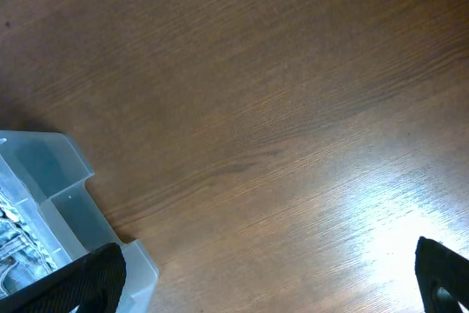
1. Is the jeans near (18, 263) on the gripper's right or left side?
Left, that's it.
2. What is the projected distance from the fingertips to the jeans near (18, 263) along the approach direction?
That'd be 0.137 meters.
